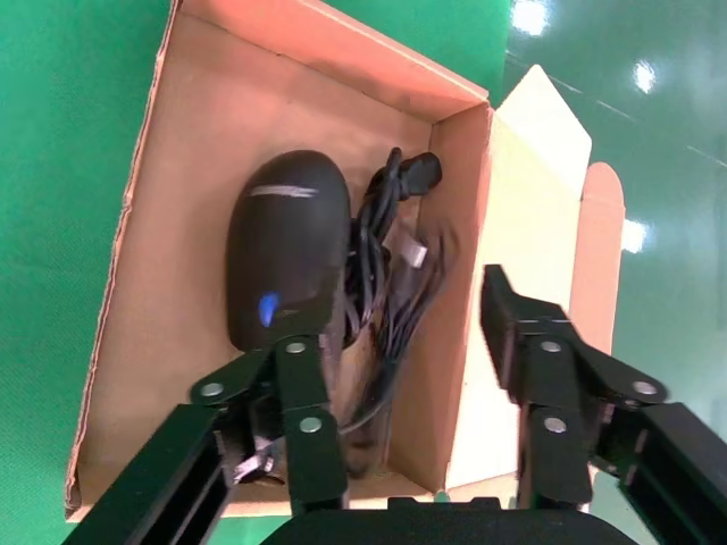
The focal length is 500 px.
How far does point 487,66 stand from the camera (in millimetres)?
363

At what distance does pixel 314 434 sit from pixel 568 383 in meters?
0.053

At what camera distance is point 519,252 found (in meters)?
0.362

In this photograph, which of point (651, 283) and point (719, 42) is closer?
point (651, 283)

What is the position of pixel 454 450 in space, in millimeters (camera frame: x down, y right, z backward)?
(99, 51, -272)

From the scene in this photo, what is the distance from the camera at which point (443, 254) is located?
11.68 inches

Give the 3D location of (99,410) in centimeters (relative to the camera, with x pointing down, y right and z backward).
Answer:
(6.1, -11.7, -22.3)

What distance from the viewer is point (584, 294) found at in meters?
0.409

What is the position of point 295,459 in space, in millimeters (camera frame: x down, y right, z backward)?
(33, -12, -87)

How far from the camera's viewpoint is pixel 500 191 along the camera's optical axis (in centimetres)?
34.6

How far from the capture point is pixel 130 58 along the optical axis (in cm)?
24.1

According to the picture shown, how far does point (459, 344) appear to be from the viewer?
27.8cm

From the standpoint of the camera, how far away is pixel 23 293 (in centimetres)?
21.7

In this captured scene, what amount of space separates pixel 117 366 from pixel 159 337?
21 millimetres

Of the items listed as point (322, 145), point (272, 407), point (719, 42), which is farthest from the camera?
point (719, 42)

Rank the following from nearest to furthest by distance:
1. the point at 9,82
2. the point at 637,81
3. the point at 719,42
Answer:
the point at 9,82, the point at 637,81, the point at 719,42

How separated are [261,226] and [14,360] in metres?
0.118

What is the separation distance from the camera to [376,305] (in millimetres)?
272

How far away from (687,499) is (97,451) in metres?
0.226

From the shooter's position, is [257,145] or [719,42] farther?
[719,42]

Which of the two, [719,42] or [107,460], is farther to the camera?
[719,42]

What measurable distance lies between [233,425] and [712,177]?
0.684m

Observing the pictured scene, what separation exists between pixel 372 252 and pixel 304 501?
0.636 feet
